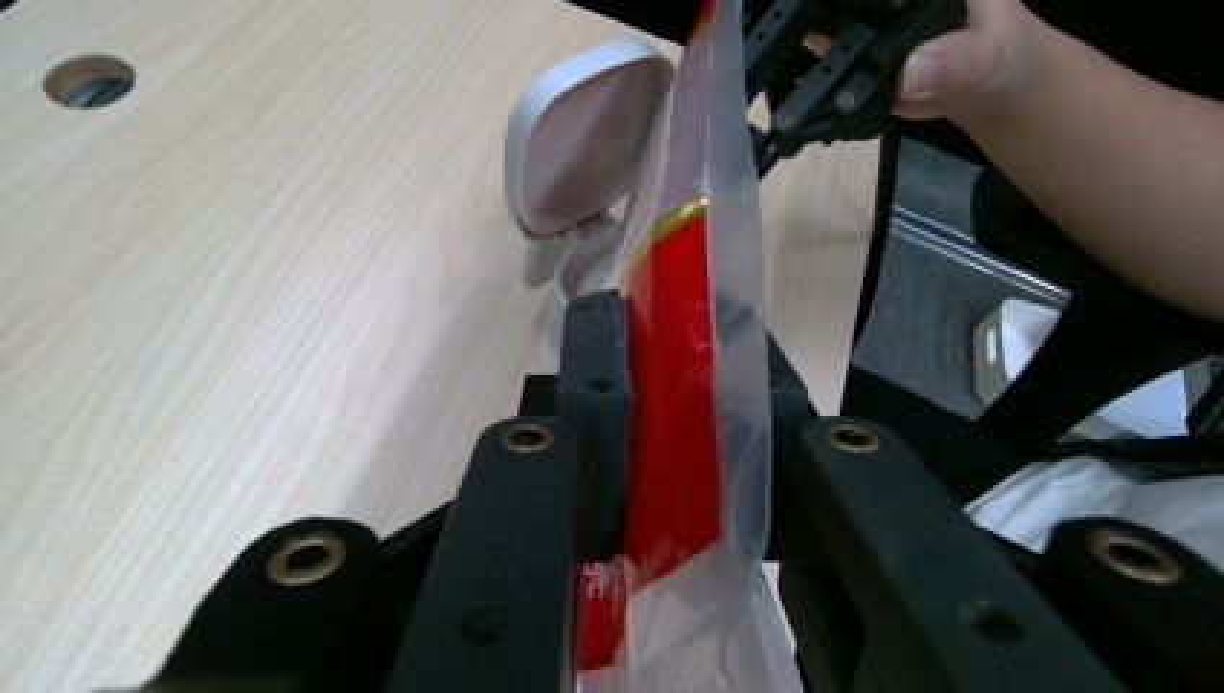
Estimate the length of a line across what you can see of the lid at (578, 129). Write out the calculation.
Actual size ≈ 7.9 cm
Endpoints: (537, 236), (612, 45)
Apparent size = √((612 − 537)² + (236 − 45)²) = 205 px
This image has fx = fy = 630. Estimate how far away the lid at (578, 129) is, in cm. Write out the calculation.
Depth = focal length × actual size / apparent size = 630 × 7.9 / 205 = 24.3 cm
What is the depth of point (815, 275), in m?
0.42
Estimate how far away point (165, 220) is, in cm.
35.9
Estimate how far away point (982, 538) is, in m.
0.06
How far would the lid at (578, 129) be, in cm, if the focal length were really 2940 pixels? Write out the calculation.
Depth = focal length × actual size / apparent size = 2940 × 7.9 / 205 = 113.3 cm
